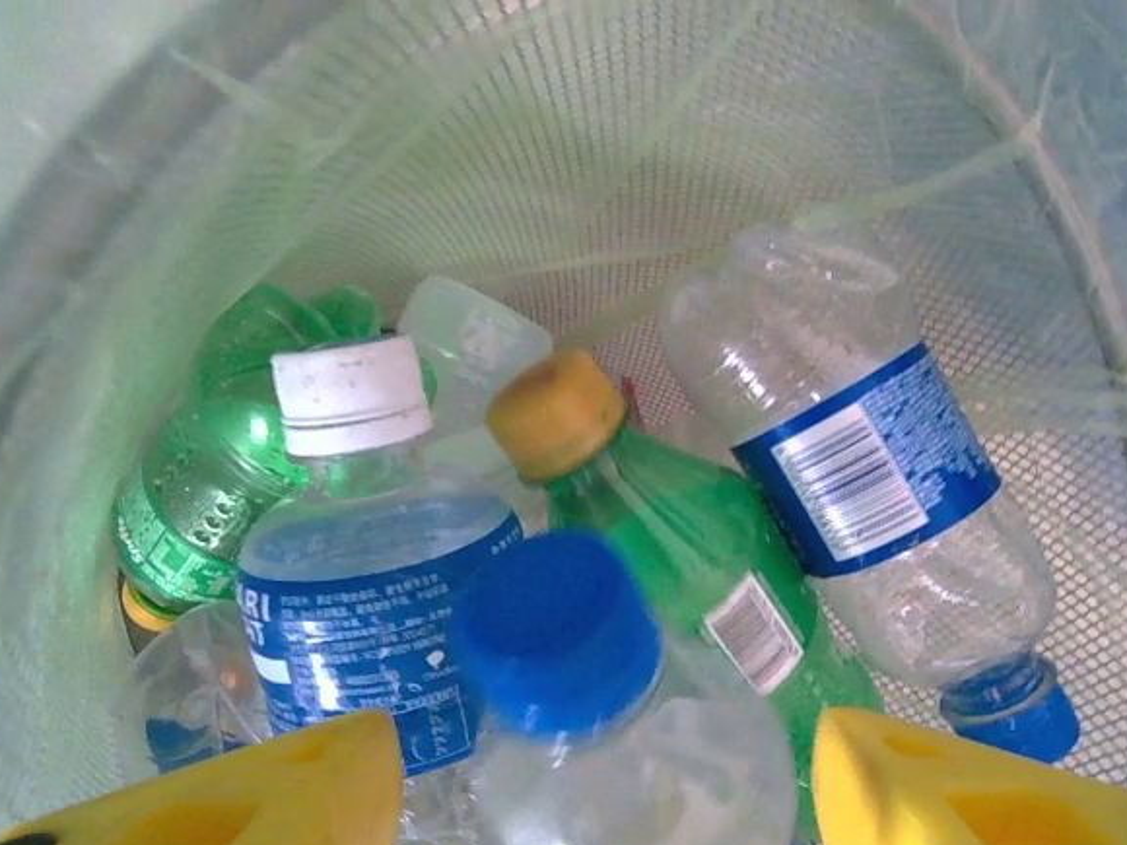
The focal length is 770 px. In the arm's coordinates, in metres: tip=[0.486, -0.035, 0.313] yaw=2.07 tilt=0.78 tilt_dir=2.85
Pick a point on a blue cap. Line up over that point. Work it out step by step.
Blue cap: at (556, 640)
Going straight down, the gripper lands at: (504, 705)
Gap right in the picture ≈ 0.008 m
Gap up in the picture ≈ 0.010 m
Picture right, in the arm's axes = (cos(yaw), sin(yaw)) = (cos(2.07), sin(2.07)) = (-0.479, 0.878)
Picture up, in the arm's axes = (-sin(yaw), cos(yaw)) = (-0.878, -0.479)
Move = gap right * picture right + gap up * picture up = 0.008 * (-0.479, 0.878) + 0.010 * (-0.878, -0.479) = (-0.013, 0.002) m
Goal = tip + move = (0.486, -0.035) + (-0.013, 0.002) = (0.473, -0.033) m
Distance to move = sqrt((-0.013)^2 + 0.002^2) = 0.013 m
Lined up already (within 0.02 m)? 0.013 < 0.02, so yes
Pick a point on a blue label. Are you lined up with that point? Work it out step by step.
Blue label: at (879, 467)
Going straight down, the gripper lands at: (504, 705)
Gap right in the picture ≈ 0.101 m
Gap up in the picture ≈ 0.039 m
Picture right, in the arm's axes = (cos(yaw), sin(yaw)) = (cos(2.07), sin(2.07)) = (-0.479, 0.878)
Picture up, in the arm's axes = (-sin(yaw), cos(yaw)) = (-0.878, -0.479)
Move = gap right * picture right + gap up * picture up = 0.101 * (-0.479, 0.878) + 0.039 * (-0.878, -0.479) = (-0.083, 0.070) m
Goal = tip + move = (0.486, -0.035) + (-0.083, 0.070) = (0.403, 0.035) m
Distance to move = sqrt((-0.083)^2 + 0.070^2) = 0.109 m
Lined up (within 0.02 m)? 0.109 >= 0.02, so no
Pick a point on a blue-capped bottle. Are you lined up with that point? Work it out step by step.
Blue-capped bottle: at (793, 344)
Going straight down, the gripper lands at: (504, 705)
Gap right in the picture ≈ 0.090 m
Gap up in the picture ≈ 0.069 m
Picture right, in the arm's axes = (cos(yaw), sin(yaw)) = (cos(2.07), sin(2.07)) = (-0.479, 0.878)
Picture up, in the arm's axes = (-sin(yaw), cos(yaw)) = (-0.878, -0.479)
Move = gap right * picture right + gap up * picture up = 0.090 * (-0.479, 0.878) + 0.069 * (-0.878, -0.479) = (-0.104, 0.046) m
Goal = tip + move = (0.486, -0.035) + (-0.104, 0.046) = (0.382, 0.011) m
Distance to move = sqrt((-0.104)^2 + 0.046^2) = 0.114 m
Lined up (within 0.02 m)? 0.114 >= 0.02, so no
